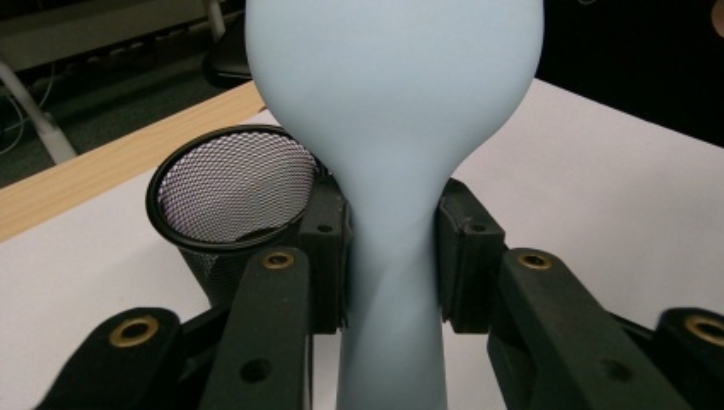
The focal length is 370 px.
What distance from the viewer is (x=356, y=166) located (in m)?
0.097

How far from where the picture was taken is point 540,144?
0.367 m

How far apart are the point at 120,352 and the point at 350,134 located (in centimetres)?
6.5

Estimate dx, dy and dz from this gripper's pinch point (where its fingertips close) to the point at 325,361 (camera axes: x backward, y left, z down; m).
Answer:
(-0.110, 0.032, 0.088)

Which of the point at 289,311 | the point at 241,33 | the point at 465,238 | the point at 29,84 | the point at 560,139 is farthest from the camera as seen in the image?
the point at 29,84

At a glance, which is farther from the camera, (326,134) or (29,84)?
(29,84)

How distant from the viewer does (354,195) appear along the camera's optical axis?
0.099 m

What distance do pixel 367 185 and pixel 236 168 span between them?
0.150 metres

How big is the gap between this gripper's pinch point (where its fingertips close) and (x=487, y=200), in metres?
0.222

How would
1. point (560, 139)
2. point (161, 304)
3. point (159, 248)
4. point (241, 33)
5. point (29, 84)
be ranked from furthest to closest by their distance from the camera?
point (29, 84) → point (241, 33) → point (560, 139) → point (159, 248) → point (161, 304)

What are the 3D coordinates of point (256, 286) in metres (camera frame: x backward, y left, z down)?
(-0.066, 0.019, 0.015)

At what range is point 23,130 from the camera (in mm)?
1366

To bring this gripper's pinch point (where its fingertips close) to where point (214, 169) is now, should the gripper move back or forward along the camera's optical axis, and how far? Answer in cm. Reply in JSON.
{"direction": "forward", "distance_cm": 10.5}

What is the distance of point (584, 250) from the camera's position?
28.0 centimetres

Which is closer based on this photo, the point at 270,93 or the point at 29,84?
the point at 270,93

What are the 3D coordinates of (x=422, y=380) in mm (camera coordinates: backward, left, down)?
(-90, -15, 43)

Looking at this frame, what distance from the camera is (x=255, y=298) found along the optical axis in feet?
0.207

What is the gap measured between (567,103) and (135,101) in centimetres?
161.9

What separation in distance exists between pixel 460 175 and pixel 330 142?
10.10 inches

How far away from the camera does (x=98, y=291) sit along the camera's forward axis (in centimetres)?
25.1

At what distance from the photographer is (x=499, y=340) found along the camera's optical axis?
0.078m

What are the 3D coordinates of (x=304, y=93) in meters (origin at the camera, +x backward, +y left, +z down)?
(-0.091, 0.014, -0.027)

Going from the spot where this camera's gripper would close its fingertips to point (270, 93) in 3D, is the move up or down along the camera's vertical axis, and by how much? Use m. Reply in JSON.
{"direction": "up", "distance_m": 0.036}

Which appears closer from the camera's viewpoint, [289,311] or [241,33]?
[289,311]

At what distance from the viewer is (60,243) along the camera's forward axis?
0.909 feet

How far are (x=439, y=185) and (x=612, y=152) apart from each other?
34.8cm
